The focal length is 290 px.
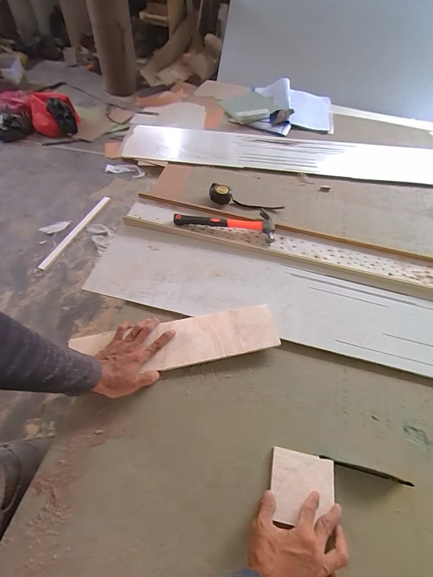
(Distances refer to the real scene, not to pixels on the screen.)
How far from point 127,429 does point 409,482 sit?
48.1cm

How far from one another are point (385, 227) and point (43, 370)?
87.4 centimetres

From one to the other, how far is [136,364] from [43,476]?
0.711 ft

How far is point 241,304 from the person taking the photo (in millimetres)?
660

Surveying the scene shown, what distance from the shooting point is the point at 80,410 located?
523 mm

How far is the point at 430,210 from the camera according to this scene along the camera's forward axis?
2.872ft

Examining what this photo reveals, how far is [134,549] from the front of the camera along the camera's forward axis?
42.3cm

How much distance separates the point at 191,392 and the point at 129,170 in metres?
1.962

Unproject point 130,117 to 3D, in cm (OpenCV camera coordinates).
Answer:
(-71.1, -140.8, 242.3)

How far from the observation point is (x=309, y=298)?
26.48 inches

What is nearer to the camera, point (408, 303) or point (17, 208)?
point (408, 303)

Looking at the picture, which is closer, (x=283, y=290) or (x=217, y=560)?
(x=217, y=560)

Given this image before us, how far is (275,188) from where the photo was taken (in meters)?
0.904

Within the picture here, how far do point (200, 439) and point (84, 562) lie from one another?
0.723 feet

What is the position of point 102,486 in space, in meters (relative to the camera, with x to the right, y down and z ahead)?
(-0.180, 0.312, 0.464)

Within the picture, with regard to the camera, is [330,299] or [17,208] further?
[17,208]

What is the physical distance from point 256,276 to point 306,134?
2.319 ft

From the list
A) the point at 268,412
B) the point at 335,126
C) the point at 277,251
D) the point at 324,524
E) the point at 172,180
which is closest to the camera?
the point at 324,524

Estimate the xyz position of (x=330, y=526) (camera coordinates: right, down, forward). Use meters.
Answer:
(0.162, 0.341, 0.421)

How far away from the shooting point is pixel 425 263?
736 millimetres

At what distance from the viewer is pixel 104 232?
1.800 metres

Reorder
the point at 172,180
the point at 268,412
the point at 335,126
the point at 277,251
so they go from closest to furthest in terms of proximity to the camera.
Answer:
the point at 268,412 → the point at 277,251 → the point at 172,180 → the point at 335,126

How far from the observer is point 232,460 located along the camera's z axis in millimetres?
495
